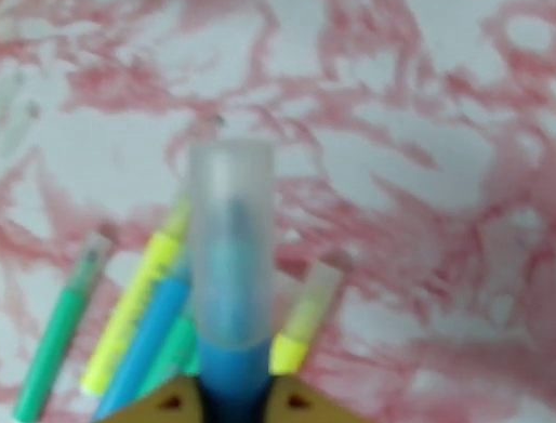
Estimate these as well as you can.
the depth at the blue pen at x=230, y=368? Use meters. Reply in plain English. Relative to the camera, the blue pen at x=230, y=368 sits at a depth of 0.078 meters.
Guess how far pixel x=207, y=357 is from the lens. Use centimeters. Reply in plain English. Pixel x=207, y=357 lies at roughly 8.0 centimeters from the camera.
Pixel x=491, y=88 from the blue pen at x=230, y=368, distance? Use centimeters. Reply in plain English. Straight-line distance, pixel x=491, y=88 to the blue pen at x=230, y=368: 19.1 centimeters.
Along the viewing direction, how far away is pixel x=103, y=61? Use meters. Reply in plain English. The estimated depth of pixel x=103, y=61 from the camera is 0.268 meters.
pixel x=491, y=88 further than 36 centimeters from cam No
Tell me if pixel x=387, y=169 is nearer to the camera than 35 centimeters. Yes
